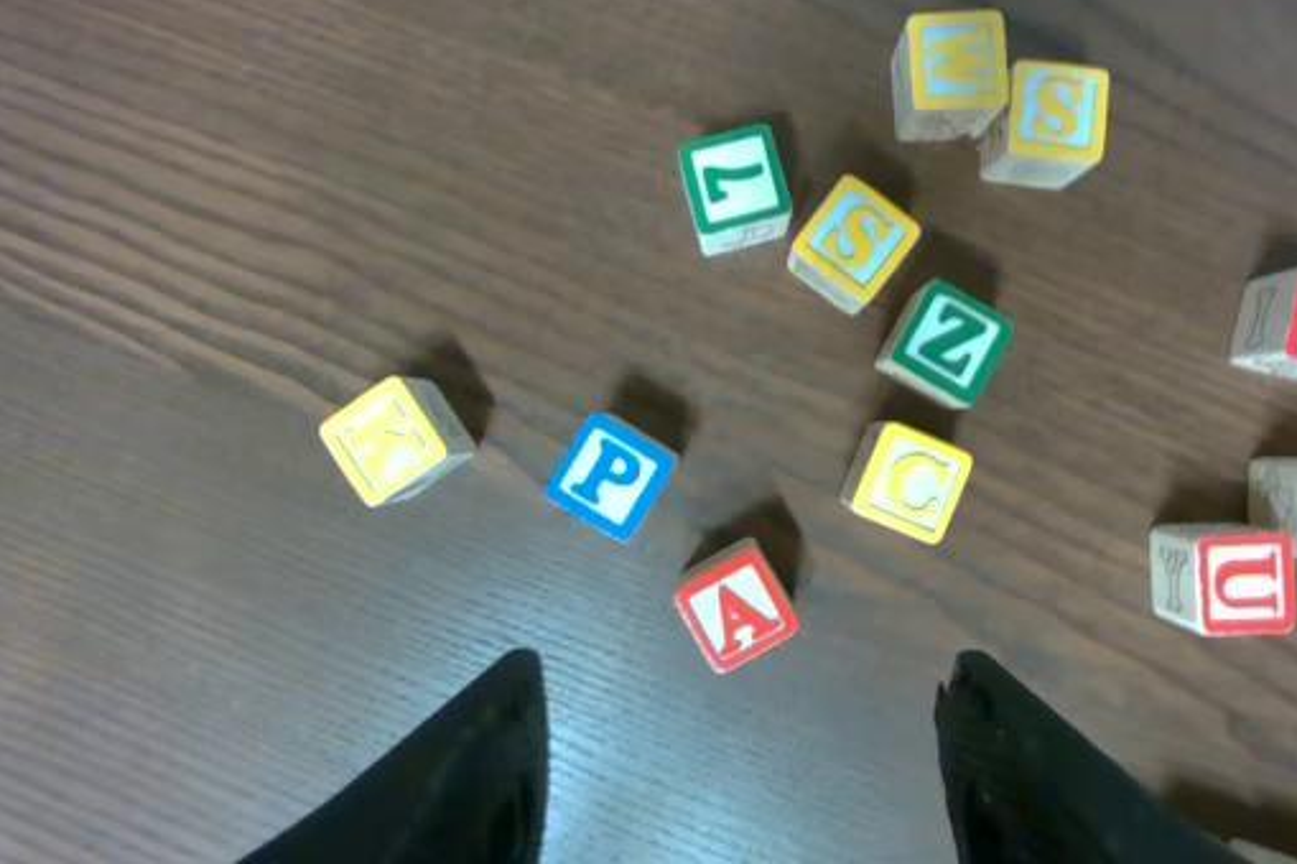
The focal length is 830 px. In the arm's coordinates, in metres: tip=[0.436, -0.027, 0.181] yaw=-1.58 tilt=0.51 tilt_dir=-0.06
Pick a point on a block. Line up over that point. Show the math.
Block: pixel (742, 607)
Where the gripper would land: (717, 535)
Error right in the picture ≈ 0.007 m
Error up in the picture ≈ -0.019 m
Picture right, in the arm's axes = (cos(yaw), sin(yaw)) = (cos(-1.58), sin(-1.58)) = (-0.009, -1.000)
Picture up, in the arm's axes = (-sin(yaw), cos(yaw)) = (1.000, -0.009)
Move = error right × picture right + error up × picture up = 0.007 × (-0.009, -1.000) + (-0.019) × (1.000, -0.009) = (-0.019, -0.007) m
Target = tip + move = (0.436, -0.027) + (-0.019, -0.007) = (0.417, -0.034) m
Length of the move = √((-0.019)² + (-0.007)²) = 0.02025 m
Already lined up (within 0.02 m)? 0.02025 ≥ 0.02, so no
